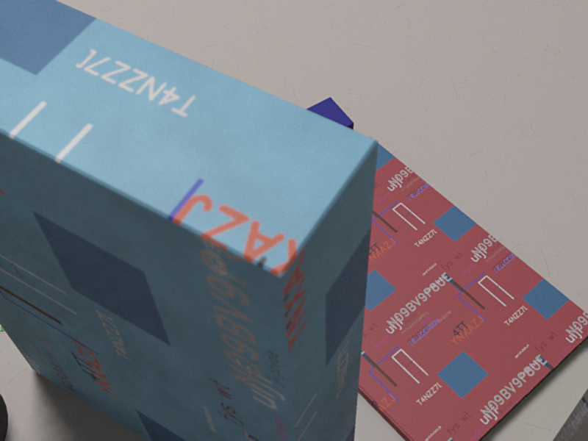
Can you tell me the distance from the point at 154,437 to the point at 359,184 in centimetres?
27.9

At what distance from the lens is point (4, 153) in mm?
256

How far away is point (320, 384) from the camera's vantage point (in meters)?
0.309

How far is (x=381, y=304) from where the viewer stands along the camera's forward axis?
52.2cm

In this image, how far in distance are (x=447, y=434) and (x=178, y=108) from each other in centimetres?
30.3

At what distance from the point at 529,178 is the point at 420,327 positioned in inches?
5.91

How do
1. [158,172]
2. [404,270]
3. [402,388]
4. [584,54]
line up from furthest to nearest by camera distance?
1. [584,54]
2. [404,270]
3. [402,388]
4. [158,172]

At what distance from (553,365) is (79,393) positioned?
0.934ft

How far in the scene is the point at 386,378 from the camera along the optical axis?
494mm

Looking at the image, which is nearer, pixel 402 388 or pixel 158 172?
pixel 158 172

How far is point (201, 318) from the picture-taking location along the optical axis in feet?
0.887

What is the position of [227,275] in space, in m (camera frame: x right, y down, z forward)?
(-0.019, 0.015, 0.231)

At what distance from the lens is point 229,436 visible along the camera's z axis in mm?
367

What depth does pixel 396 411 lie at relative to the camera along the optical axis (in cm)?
48.2

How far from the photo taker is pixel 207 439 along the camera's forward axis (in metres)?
0.395

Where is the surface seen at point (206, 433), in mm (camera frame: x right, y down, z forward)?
(-42, 101, 388)

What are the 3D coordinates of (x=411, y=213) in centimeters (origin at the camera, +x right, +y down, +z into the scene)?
(8.0, -0.5, 56.1)

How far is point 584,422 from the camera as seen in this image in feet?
1.105

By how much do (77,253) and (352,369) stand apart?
0.131m

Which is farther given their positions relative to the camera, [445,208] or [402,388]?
[445,208]

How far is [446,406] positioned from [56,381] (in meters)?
0.236

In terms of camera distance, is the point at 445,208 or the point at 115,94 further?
the point at 445,208

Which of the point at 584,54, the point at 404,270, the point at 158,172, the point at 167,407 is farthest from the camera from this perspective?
the point at 584,54
